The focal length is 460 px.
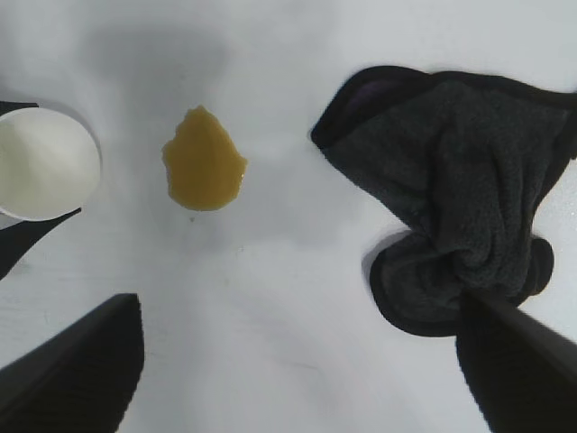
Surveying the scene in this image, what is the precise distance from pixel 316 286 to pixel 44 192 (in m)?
0.169

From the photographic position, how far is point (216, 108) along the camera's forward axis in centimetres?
26.4

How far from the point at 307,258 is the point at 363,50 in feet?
0.380

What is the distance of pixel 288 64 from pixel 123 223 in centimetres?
13.5

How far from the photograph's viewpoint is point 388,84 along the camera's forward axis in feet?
0.795

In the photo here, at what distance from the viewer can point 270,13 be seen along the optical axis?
0.256 m

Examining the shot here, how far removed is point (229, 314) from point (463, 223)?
137 mm

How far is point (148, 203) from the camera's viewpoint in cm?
27.4

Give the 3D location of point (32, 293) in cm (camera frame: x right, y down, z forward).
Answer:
(-16.1, 5.4, 29.1)

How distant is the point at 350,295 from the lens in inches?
9.88

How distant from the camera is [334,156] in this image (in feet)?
0.815

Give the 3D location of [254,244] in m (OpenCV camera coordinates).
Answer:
(-0.021, 0.021, 0.261)

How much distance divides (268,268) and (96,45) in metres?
0.167

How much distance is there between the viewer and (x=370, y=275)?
249 millimetres

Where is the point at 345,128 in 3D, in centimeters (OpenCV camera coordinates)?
(2.9, -4.2, 24.7)

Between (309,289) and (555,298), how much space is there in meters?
0.125

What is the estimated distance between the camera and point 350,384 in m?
0.252

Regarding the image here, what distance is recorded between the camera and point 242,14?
259mm
